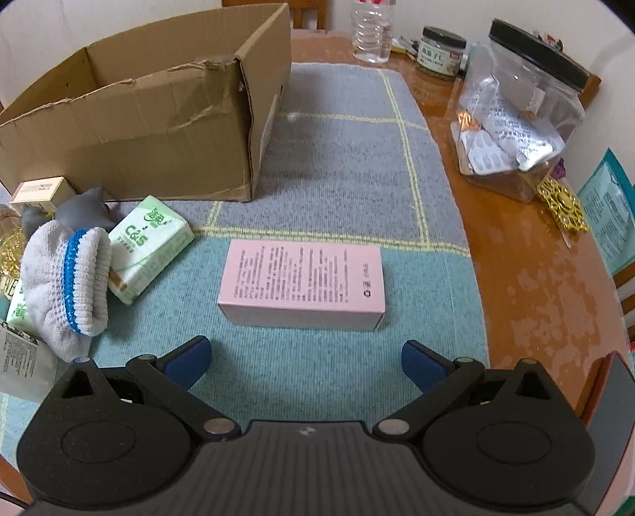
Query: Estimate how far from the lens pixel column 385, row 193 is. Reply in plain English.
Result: From where the picture was taken, pixel column 385, row 193 is about 0.211 metres away.
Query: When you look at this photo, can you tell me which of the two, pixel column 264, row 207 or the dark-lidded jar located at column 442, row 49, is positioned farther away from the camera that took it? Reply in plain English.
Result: As for pixel column 264, row 207 and the dark-lidded jar located at column 442, row 49, the farther away is the dark-lidded jar located at column 442, row 49.
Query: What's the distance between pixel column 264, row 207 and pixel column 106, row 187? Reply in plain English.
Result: The actual distance between pixel column 264, row 207 and pixel column 106, row 187 is close to 0.132 metres.
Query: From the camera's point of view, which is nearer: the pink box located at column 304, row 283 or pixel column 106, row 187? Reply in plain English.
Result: Depth-wise, of the pink box located at column 304, row 283 and pixel column 106, row 187, the nearer is the pink box located at column 304, row 283.
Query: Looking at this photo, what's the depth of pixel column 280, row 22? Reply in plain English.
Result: Measured from the camera, pixel column 280, row 22 is 0.184 metres away.
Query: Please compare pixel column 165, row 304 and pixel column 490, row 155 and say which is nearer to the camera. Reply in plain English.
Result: Of pixel column 165, row 304 and pixel column 490, row 155, the one in front from the camera's view is pixel column 165, row 304.
